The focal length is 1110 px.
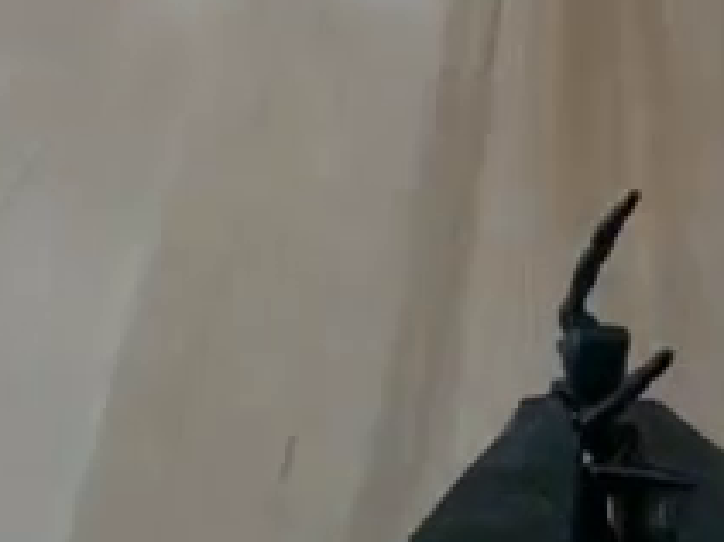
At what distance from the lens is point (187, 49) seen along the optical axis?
6.82 inches

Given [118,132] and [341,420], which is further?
[118,132]

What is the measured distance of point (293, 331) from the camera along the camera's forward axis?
0.15 metres

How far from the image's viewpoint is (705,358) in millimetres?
151

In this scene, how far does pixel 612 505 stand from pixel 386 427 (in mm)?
56

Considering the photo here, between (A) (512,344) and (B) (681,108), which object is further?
(B) (681,108)

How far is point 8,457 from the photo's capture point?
0.465ft

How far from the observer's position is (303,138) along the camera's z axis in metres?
0.17

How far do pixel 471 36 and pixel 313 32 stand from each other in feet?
0.08

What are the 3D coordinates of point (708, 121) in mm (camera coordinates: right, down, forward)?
(55, -24, 171)

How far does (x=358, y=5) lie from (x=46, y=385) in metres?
0.08

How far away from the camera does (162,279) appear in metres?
0.15

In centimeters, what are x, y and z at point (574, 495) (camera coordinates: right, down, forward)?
(1.6, 1.7, 8.2)

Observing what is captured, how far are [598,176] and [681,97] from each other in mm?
22

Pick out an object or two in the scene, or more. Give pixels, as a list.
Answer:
- tiny black spider (598, 355)

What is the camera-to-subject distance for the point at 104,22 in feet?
0.57

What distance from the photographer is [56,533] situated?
0.451 ft
